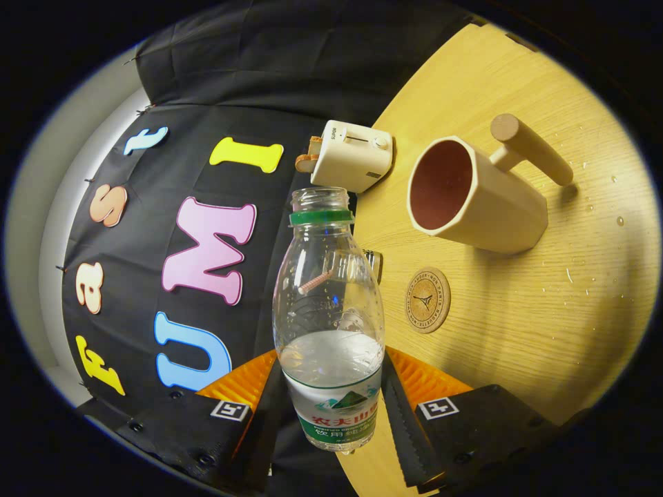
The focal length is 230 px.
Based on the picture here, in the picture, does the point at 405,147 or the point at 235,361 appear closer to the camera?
the point at 405,147

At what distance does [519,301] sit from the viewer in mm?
146

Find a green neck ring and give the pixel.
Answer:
(321,218)

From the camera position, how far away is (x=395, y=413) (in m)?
0.069

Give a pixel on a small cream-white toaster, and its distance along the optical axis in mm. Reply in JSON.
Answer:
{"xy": [352, 155], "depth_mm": 411}

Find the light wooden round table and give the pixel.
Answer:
(579,304)

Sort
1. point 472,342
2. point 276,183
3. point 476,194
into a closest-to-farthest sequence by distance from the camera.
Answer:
point 476,194 < point 472,342 < point 276,183

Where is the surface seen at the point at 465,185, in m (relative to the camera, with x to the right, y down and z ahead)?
(0.112, -0.063, 0.161)

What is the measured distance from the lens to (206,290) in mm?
590

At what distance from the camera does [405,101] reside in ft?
1.382

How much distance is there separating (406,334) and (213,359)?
577 mm

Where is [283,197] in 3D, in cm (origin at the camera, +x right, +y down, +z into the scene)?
(-15.9, -19.5, 71.9)

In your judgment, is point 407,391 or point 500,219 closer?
point 407,391

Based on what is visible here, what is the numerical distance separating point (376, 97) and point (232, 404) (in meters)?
1.089

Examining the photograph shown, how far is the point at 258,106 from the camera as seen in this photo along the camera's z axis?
0.817m

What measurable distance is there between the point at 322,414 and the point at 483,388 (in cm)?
8.6

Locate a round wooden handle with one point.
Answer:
(540, 152)

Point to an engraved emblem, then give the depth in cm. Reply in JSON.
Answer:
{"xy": [427, 300], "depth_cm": 27.3}

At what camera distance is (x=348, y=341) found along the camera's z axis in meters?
0.095

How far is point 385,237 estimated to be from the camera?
17.41 inches

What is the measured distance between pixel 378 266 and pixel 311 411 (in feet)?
1.163

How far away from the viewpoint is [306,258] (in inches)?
3.97
